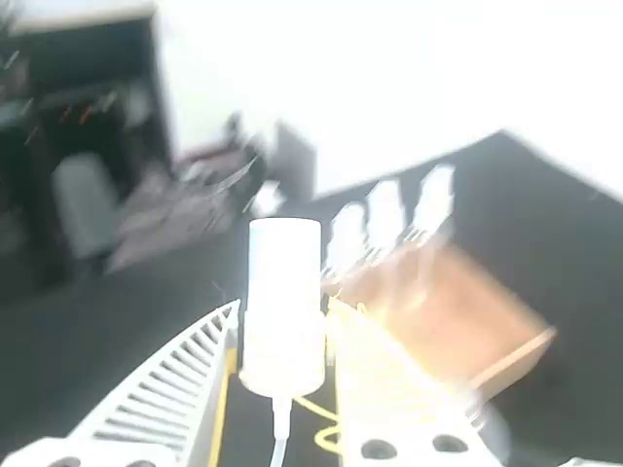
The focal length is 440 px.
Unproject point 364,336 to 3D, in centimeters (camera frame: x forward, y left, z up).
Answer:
(11.2, -1.6, -2.7)

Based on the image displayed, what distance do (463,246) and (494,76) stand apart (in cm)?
39.8

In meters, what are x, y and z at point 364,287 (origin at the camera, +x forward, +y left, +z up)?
(0.457, -0.066, -0.061)

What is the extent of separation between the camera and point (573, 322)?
451 mm

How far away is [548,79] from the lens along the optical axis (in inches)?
27.11

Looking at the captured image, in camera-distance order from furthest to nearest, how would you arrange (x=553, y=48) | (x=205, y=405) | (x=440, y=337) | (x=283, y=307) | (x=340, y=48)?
(x=340, y=48)
(x=553, y=48)
(x=440, y=337)
(x=283, y=307)
(x=205, y=405)

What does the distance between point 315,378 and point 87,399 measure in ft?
1.14

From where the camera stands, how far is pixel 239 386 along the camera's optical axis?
1.292 ft

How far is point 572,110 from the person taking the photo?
670mm

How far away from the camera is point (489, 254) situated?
1.746ft

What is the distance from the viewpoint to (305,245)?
11.9cm

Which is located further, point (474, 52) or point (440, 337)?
point (474, 52)

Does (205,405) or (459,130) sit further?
(459,130)

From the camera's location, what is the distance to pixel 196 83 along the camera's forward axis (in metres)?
1.55

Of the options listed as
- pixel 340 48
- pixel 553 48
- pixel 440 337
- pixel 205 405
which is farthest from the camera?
pixel 340 48

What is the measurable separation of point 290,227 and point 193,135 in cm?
161.6

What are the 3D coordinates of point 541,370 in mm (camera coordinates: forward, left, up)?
(415, -225, -133)

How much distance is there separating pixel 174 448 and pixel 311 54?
1.33 metres

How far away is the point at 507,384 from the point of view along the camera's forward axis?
0.41m

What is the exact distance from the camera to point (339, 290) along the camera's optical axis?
0.44m

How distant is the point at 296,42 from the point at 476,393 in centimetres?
119.2

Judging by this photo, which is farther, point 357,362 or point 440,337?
point 440,337

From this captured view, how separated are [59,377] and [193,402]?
0.39m
